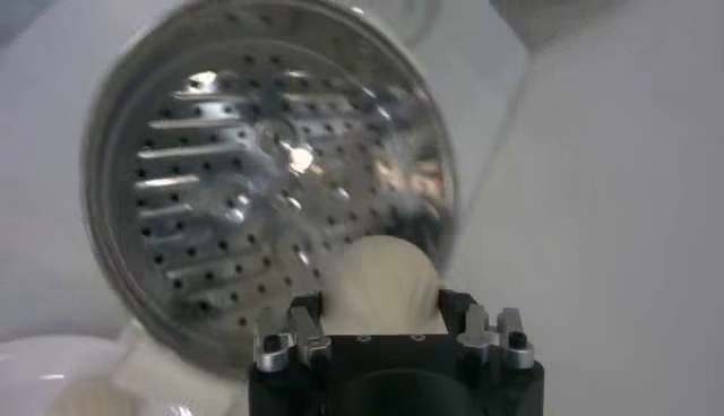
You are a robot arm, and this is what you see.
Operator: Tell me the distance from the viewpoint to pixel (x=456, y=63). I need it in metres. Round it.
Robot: 0.65m
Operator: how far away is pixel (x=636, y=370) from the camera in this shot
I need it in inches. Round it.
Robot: 14in
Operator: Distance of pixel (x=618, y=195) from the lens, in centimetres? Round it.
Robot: 47cm
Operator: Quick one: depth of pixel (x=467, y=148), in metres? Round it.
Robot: 0.65m
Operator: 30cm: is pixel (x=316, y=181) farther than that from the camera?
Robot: Yep
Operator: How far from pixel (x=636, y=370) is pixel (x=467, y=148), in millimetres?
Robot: 403mm
